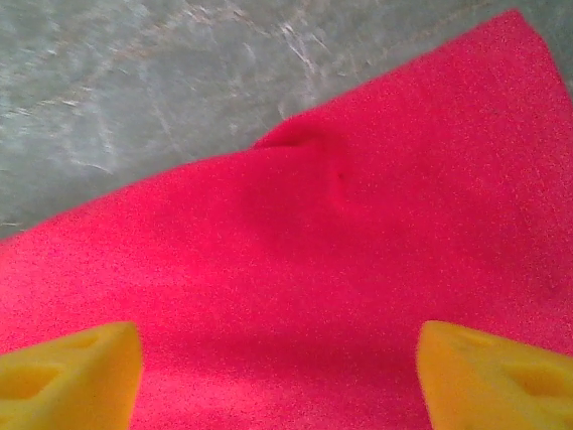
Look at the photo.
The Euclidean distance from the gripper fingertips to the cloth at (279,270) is 1.2 inches.
